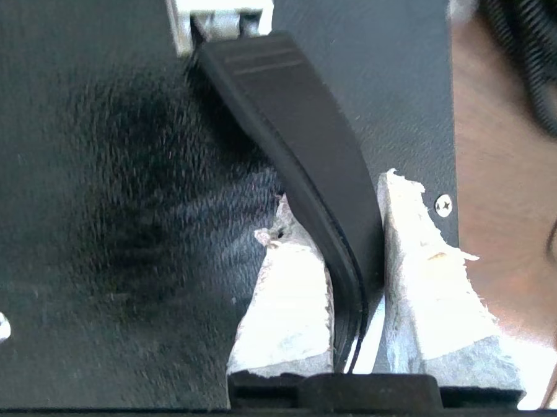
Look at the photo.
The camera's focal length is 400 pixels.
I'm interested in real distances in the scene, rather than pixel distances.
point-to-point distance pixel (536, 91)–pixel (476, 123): 3.0 inches
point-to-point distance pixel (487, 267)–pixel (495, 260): 0.7 inches
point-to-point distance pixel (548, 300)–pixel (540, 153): 9.2 inches
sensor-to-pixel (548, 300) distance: 22.1 inches
